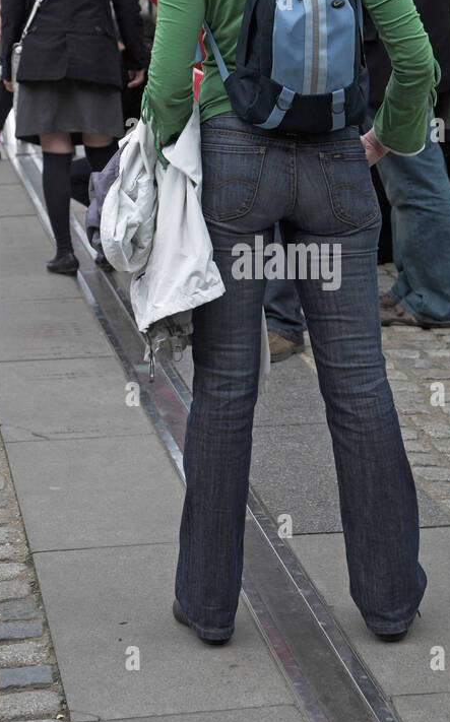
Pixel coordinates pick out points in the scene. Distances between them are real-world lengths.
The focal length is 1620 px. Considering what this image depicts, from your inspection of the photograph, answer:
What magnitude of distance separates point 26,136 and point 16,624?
4.10 meters

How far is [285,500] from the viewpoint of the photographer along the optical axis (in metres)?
4.90

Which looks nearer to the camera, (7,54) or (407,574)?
(407,574)

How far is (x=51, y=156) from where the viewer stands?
26.0 feet

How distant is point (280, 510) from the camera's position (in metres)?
4.83

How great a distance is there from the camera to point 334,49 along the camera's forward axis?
342 cm

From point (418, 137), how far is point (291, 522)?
4.44 ft

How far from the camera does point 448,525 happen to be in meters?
4.71

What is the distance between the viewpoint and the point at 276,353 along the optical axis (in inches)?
259

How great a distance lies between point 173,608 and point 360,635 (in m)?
0.48

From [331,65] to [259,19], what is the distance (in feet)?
0.60

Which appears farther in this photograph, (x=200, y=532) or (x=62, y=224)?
(x=62, y=224)

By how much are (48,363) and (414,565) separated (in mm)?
3064

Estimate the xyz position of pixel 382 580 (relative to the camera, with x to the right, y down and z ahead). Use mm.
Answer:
(374, 520, 3839)

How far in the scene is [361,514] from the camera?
381 cm

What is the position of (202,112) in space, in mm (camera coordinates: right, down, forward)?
(-51, -566, 3666)

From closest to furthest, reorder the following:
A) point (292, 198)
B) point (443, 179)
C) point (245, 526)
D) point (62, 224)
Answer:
point (292, 198), point (245, 526), point (443, 179), point (62, 224)

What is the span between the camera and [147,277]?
144 inches

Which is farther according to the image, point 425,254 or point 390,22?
point 425,254

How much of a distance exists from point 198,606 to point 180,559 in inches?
5.1

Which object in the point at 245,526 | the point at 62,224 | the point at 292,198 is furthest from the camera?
the point at 62,224

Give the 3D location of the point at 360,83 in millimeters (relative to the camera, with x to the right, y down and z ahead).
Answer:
(301, -619, 3583)

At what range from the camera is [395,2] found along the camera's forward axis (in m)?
3.62
